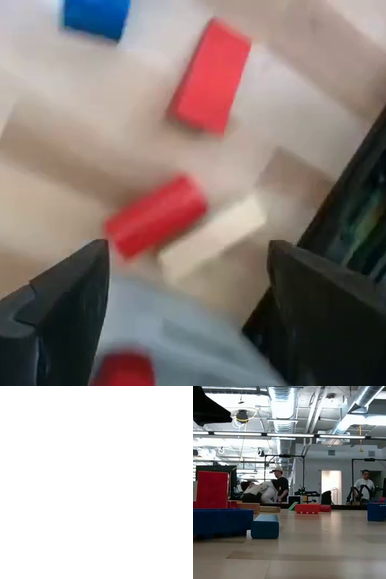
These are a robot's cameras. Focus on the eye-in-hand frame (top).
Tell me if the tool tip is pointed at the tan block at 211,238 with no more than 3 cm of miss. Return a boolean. False
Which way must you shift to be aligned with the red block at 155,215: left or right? left
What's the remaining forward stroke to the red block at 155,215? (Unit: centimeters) 9.5
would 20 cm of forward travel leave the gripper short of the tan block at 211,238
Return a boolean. False
